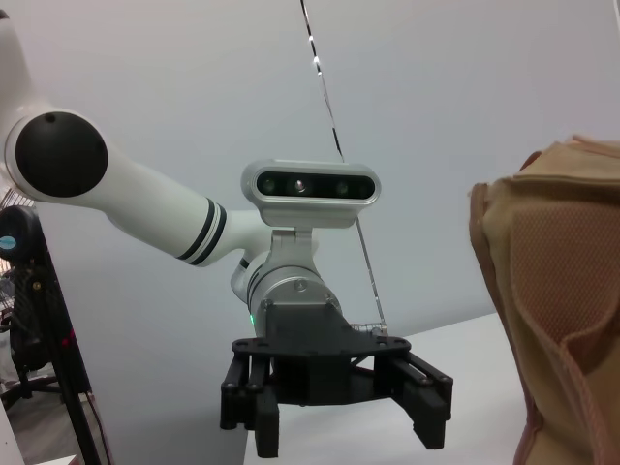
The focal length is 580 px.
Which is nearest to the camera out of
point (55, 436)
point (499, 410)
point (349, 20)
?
point (499, 410)

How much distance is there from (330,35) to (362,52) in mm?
49

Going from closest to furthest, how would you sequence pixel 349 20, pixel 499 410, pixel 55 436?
pixel 499 410, pixel 349 20, pixel 55 436

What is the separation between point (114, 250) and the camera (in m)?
0.805

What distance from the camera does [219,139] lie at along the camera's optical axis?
2.618 feet

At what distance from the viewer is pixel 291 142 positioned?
0.801m

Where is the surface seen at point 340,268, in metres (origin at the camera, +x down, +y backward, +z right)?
(0.049, -0.819, 0.033)

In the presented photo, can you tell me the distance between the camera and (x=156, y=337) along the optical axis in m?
0.819

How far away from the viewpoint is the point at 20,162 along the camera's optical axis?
1.366ft

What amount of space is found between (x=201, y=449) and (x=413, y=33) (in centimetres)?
64.6

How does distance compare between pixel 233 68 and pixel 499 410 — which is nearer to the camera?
pixel 499 410

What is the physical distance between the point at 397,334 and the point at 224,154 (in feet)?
1.144

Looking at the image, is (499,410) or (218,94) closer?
(499,410)

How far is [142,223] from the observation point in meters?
0.488

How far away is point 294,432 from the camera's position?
23.55 inches

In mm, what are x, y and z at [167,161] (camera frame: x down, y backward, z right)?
(-99, -799, -203)

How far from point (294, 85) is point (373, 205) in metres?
0.195

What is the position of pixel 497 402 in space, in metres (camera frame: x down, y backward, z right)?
(0.157, -0.551, 0.168)

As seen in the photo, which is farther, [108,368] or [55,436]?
[55,436]

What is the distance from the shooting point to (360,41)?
31.17 inches

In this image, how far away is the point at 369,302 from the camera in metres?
0.824

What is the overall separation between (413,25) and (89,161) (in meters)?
0.517

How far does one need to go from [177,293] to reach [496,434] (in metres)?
0.476
